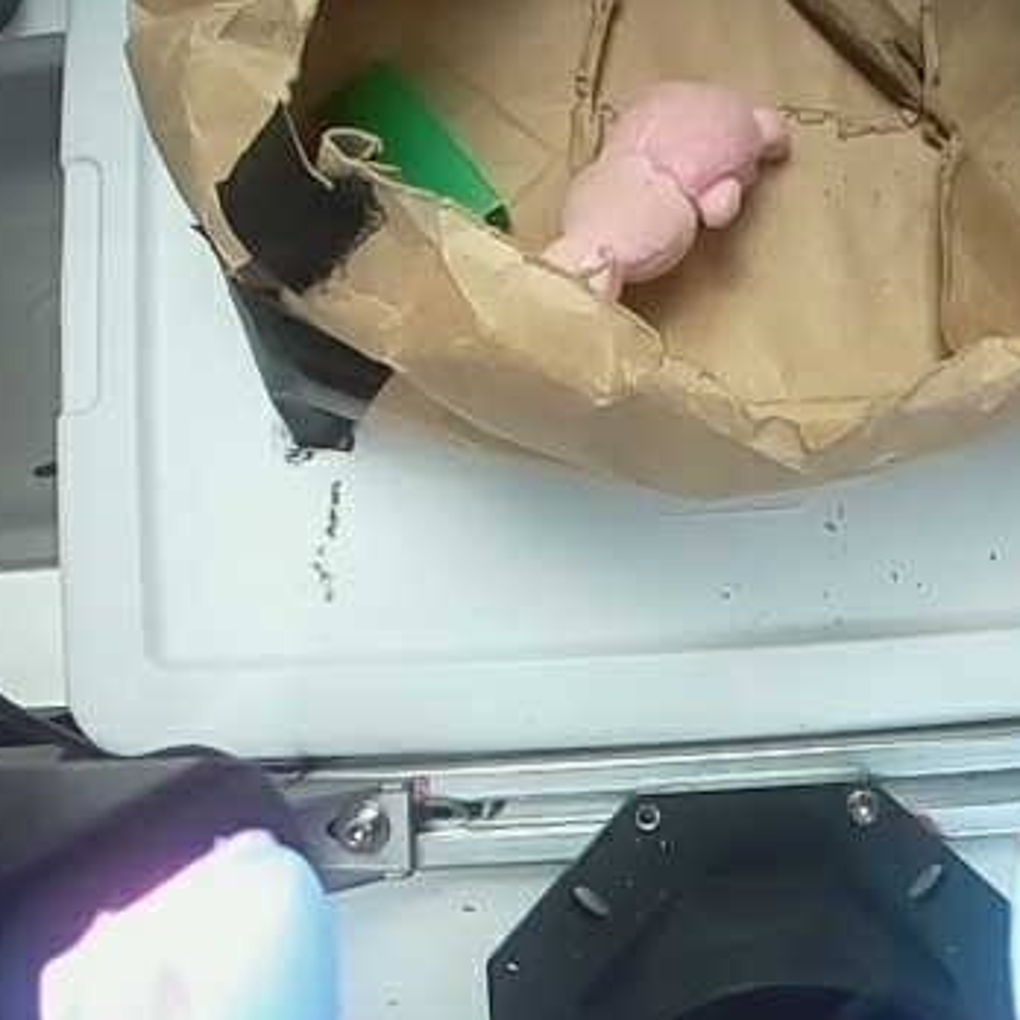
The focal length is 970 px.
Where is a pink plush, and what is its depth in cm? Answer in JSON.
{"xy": [678, 159], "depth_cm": 25.7}
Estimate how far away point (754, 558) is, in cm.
28.7
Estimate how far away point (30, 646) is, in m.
0.306
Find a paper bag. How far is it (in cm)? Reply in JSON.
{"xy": [959, 268], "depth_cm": 28.6}
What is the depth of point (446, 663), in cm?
28.6
